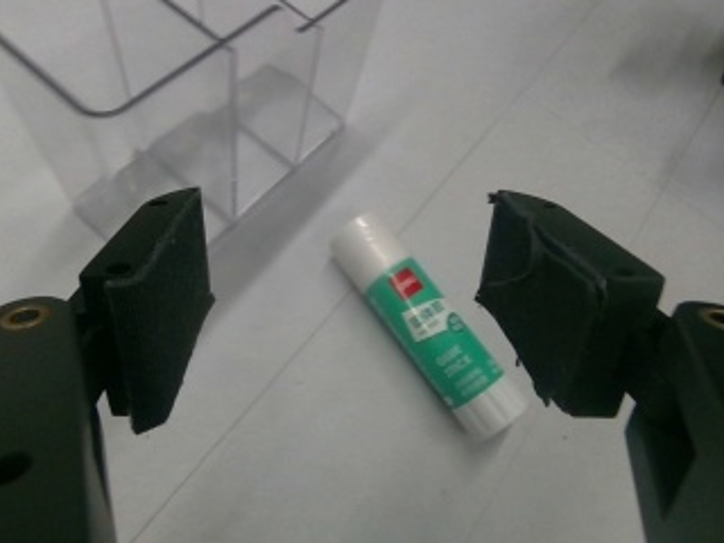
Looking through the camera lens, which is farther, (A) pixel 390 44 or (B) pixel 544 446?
(A) pixel 390 44

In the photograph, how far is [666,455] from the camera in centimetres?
7.3

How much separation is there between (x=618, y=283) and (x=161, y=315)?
7.4 centimetres

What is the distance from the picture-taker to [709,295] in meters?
0.259

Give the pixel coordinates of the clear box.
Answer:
(175, 102)

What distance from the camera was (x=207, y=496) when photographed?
0.167 meters

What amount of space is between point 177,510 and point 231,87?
0.139 meters

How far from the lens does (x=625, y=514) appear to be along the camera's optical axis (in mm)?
200

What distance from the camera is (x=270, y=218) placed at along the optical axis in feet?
0.719

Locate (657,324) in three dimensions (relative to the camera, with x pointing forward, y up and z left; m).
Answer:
(0.083, -0.008, -0.047)

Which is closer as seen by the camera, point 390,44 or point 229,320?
point 229,320

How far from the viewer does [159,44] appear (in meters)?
0.149

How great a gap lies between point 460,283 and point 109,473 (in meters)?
0.161

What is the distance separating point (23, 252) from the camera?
18.8 cm

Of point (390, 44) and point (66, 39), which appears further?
point (390, 44)

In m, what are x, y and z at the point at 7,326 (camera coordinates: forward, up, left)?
(0.068, -0.008, 0.052)

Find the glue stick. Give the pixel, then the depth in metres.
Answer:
(428, 329), 0.188 metres

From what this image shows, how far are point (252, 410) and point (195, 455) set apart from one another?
1.00 inches

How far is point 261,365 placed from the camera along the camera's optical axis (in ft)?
0.625
